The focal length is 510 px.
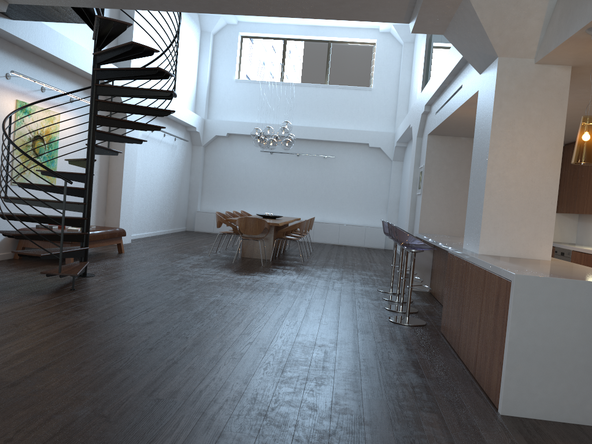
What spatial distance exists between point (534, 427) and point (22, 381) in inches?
117

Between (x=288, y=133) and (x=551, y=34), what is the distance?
621 centimetres

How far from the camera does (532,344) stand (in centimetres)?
307

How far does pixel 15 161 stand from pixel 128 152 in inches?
121

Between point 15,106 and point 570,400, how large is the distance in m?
7.44

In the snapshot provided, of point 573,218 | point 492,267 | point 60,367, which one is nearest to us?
point 60,367

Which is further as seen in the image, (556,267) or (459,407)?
(556,267)

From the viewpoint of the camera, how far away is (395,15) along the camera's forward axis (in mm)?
4800

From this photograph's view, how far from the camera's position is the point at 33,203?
6314 millimetres

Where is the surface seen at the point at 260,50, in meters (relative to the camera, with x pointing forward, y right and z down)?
(15.61, -1.08, -5.24)

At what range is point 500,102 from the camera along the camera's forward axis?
4.36 meters

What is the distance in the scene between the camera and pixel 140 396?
292 cm

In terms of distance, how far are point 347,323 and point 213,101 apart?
38.4 feet

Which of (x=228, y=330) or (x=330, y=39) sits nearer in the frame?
(x=228, y=330)

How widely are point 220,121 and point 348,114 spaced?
3.77m

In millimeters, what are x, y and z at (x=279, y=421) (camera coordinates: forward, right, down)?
(2743, -88, 1069)

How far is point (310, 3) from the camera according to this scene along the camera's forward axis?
470cm

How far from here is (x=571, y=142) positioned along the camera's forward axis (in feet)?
27.3

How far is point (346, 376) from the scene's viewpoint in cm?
357

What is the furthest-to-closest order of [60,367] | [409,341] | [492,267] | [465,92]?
1. [465,92]
2. [409,341]
3. [492,267]
4. [60,367]

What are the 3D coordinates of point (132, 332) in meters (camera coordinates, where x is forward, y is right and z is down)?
(4.17, -1.33, 0.90)

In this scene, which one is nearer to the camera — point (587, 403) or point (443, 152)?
point (587, 403)

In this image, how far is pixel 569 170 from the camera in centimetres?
825
